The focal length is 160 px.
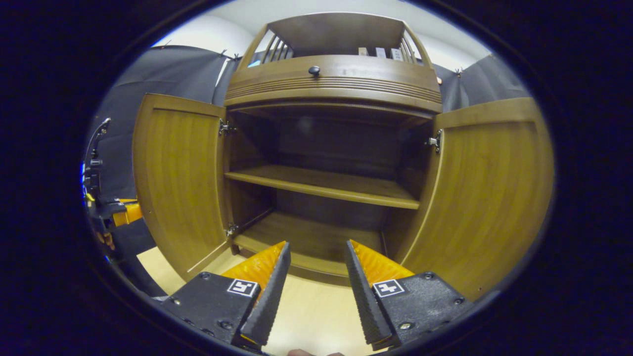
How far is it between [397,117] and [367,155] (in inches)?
10.77

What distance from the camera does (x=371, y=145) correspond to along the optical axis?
587 millimetres

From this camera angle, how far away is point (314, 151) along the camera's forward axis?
2.147 feet

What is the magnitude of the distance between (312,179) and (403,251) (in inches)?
13.32

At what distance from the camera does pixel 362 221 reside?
0.697 metres

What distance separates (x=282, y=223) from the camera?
2.211 feet

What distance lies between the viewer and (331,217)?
2.399 ft

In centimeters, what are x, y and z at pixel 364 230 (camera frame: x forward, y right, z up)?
(68.0, 21.7, -25.7)

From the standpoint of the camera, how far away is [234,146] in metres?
0.442

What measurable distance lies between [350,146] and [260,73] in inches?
17.56

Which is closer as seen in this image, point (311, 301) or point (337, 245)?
point (311, 301)

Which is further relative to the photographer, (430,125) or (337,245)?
(337,245)

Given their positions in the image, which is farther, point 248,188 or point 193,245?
point 248,188

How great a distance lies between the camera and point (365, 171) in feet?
2.030

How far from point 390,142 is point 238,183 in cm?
59.3

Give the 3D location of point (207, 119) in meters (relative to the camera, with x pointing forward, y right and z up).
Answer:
(0.328, -0.303, 0.192)

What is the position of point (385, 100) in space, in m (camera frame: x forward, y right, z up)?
(0.259, 0.136, 0.185)

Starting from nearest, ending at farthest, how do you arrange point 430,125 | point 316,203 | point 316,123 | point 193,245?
point 430,125, point 193,245, point 316,123, point 316,203

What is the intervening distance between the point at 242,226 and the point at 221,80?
4.040 feet

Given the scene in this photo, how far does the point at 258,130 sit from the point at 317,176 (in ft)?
0.993

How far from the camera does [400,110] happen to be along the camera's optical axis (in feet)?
0.880

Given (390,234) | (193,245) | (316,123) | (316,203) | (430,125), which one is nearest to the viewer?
(430,125)

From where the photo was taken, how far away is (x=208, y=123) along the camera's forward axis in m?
0.338
